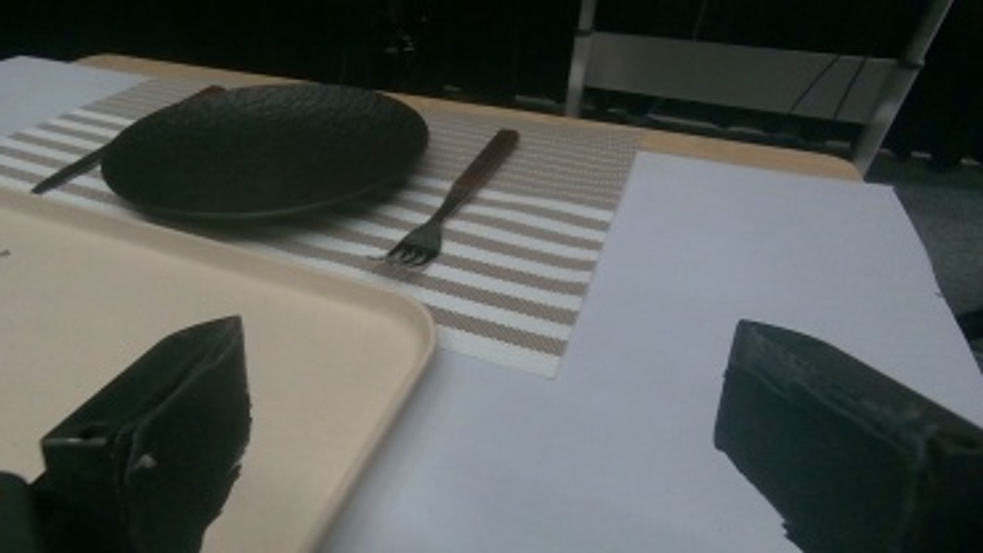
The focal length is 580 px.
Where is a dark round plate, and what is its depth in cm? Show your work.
Location: (277, 150)
Endpoints: (102, 169), (426, 133)
Span in pixels = √((426 - 102)² + (169 - 133)²) = 326 px
Real span ≈ 20.3 cm
Depth = focal length × real span / span in pixels = 580 × 20.3 / 326 = 36.1 cm
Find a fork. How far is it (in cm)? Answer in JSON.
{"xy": [415, 251], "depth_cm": 31.2}
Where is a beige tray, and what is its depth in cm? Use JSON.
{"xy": [25, 291], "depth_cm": 28.6}
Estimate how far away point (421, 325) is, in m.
0.253
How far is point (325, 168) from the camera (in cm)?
37.3
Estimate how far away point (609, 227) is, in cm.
33.4
